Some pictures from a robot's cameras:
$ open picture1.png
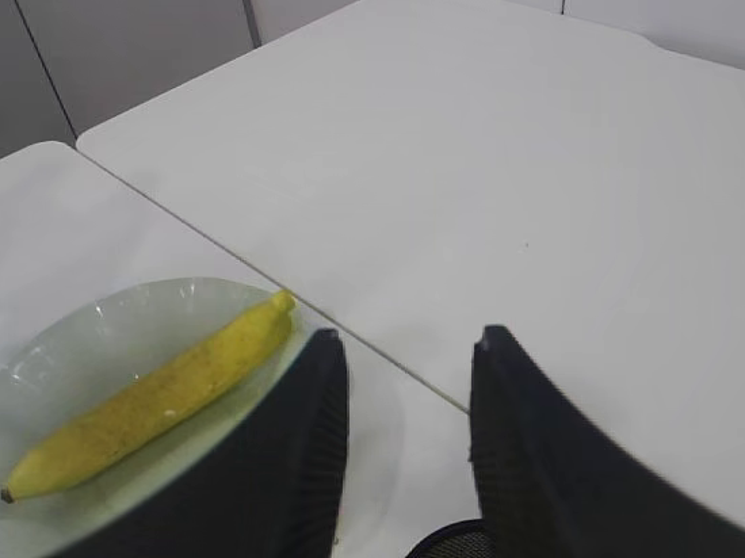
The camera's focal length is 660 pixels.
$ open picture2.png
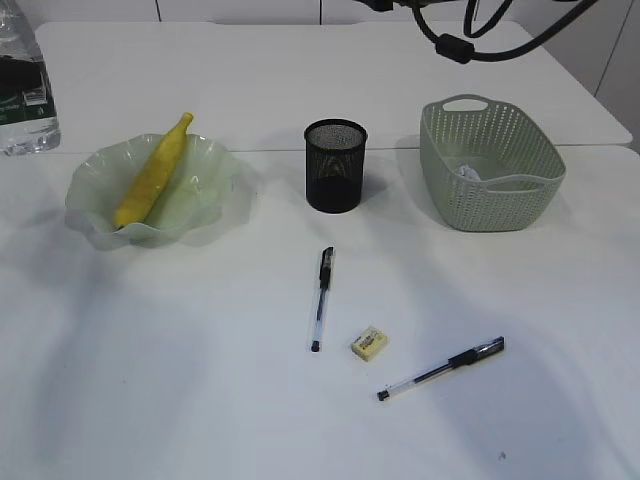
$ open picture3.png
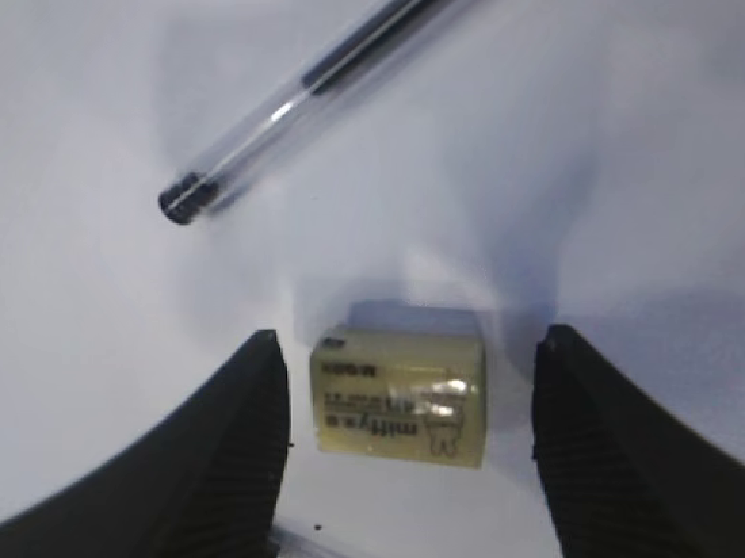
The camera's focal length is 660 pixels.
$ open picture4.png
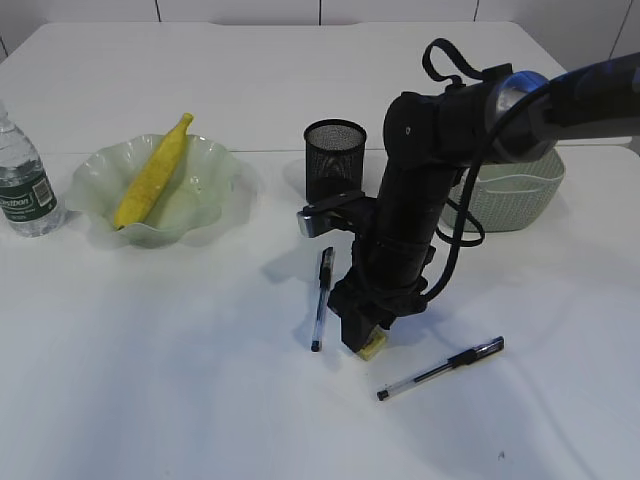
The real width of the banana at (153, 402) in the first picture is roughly 3.8 cm.
